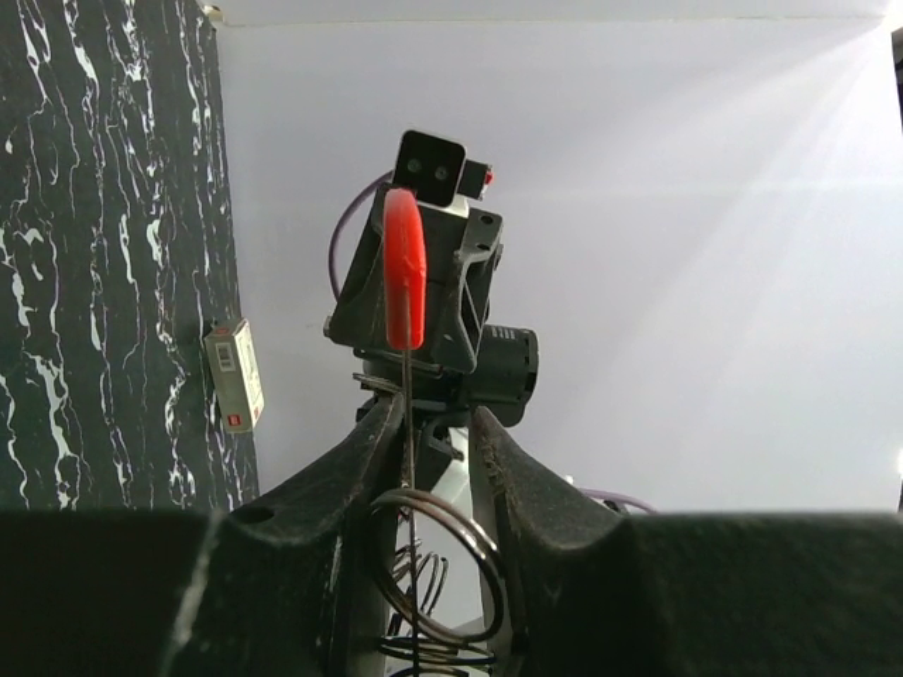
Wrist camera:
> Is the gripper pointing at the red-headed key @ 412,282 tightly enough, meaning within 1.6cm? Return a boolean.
false
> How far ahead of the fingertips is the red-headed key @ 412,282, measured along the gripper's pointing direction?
roughly 0.3in
